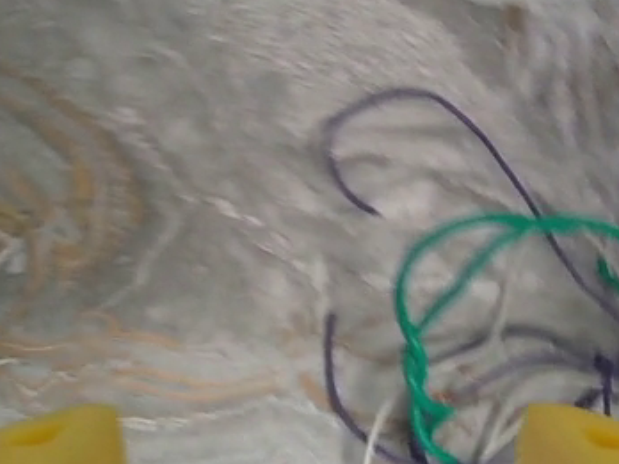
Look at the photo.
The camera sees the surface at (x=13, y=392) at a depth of 0.152 m.
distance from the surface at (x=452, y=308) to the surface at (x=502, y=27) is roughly 0.097 m
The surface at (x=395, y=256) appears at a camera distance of 0.203 m.
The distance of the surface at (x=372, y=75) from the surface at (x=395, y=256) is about 0.054 m.
